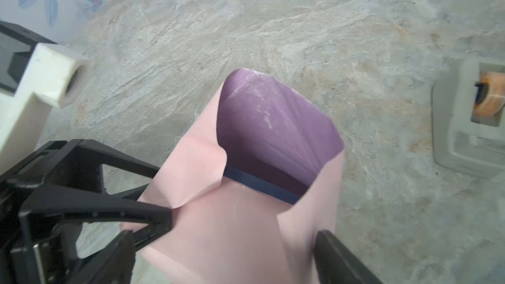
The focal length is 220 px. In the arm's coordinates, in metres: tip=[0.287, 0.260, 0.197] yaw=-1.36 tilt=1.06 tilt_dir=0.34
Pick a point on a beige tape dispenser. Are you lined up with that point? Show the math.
Beige tape dispenser: pixel (468, 131)
Spot straight below the gripper: (258, 259)
Error right in the image: about 0.233 m
Error up in the image: about 0.106 m
Image right, in the arm's axes = (cos(yaw), sin(yaw)) = (cos(-1.36), sin(-1.36)) = (0.209, -0.978)
Image up, in the arm's axes = (-sin(yaw), cos(yaw)) = (0.978, 0.209)
Move = error right * image right + error up * image up = 0.233 * (0.209, -0.978) + 0.106 * (0.978, 0.209) = (0.152, -0.206) m
Target = tip + move = (0.287, 0.260) + (0.152, -0.206) = (0.439, 0.054) m
Length of the move = sqrt(0.152^2 + (-0.206)^2) = 0.256 m
Lined up (within 0.02 m)? 0.256 >= 0.02, so no
